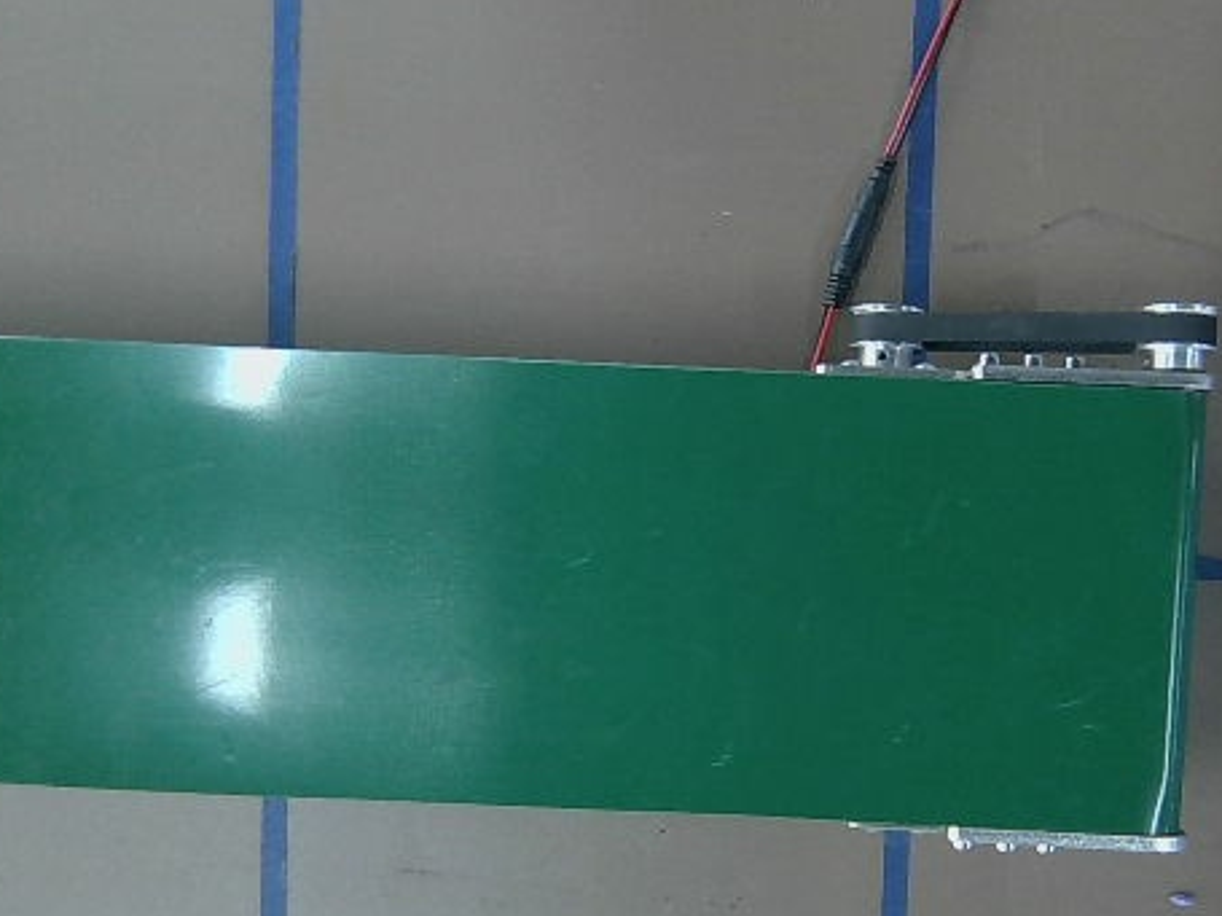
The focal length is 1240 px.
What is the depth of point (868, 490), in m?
0.413
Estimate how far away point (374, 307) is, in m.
0.475
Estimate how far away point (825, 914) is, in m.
0.491
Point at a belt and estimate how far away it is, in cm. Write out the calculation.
Location: (549, 584)
Endpoints: (566, 363), (566, 807)
Size in pixels = 807 - 363 = 444 px
Actual size ≈ 14.8 cm
Distance from the camera = focal length · actual size / size in pixels = 1240 · 14.8 / 444 = 41.3 cm
